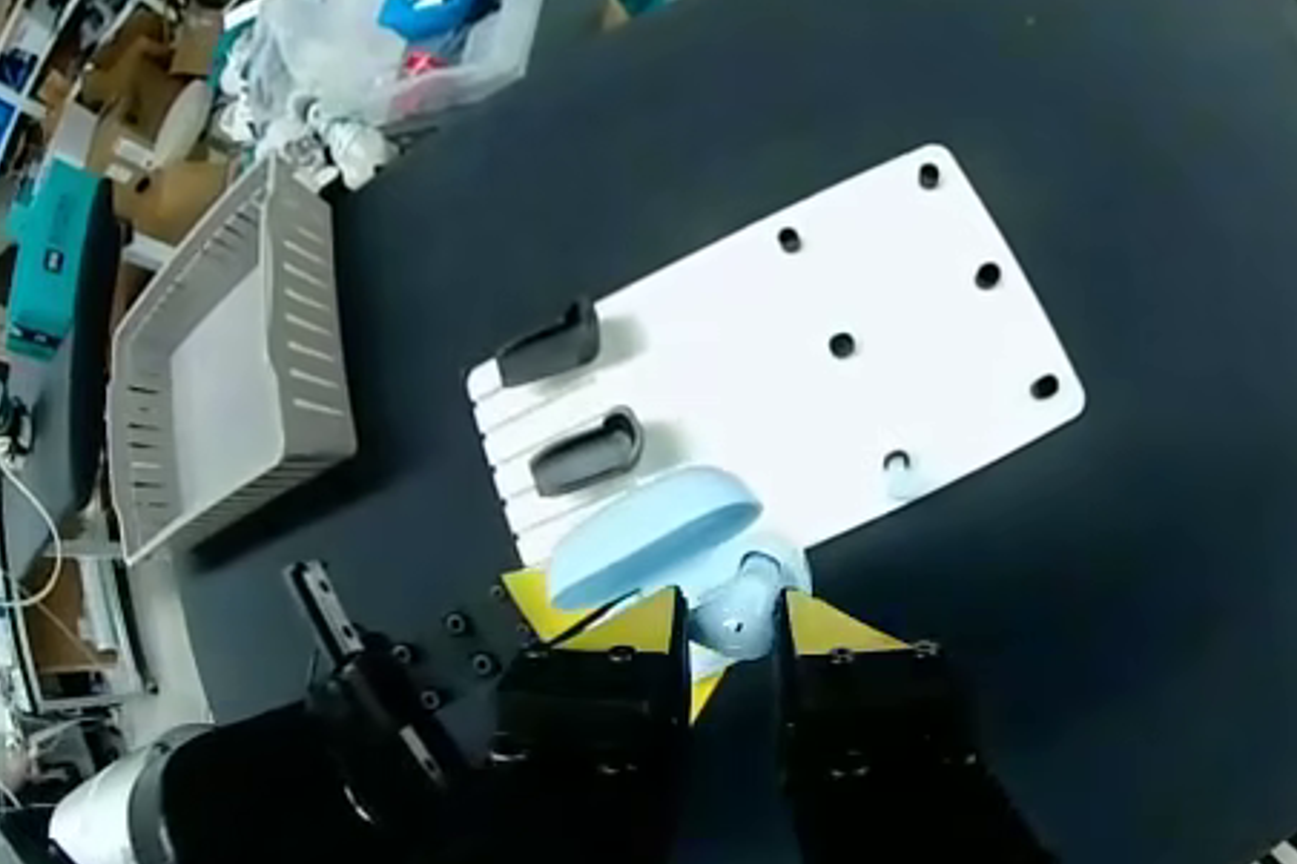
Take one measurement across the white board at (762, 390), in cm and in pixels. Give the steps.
Actual span ≈ 15.8 cm
Edge pixels: (698, 254), (832, 536)
Span in the image = √((832 − 698)² + (536 − 254)²) = 312 px
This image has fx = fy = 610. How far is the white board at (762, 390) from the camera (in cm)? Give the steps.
Depth = focal length × actual span ÷ span in the image = 610 × 15.8 ÷ 312 = 30.9 cm
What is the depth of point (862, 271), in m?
0.293
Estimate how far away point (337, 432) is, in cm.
33.6
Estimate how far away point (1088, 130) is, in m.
0.287
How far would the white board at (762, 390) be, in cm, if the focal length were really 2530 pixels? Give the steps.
Depth = focal length × actual span ÷ span in the image = 2530 × 15.8 ÷ 312 = 128.1 cm
